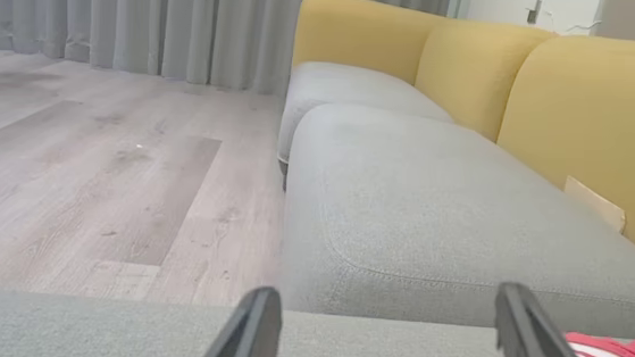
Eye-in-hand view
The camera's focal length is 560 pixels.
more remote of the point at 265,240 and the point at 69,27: point at 69,27
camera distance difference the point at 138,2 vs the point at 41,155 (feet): 5.7
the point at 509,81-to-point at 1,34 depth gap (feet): 6.3
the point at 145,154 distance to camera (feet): 6.8
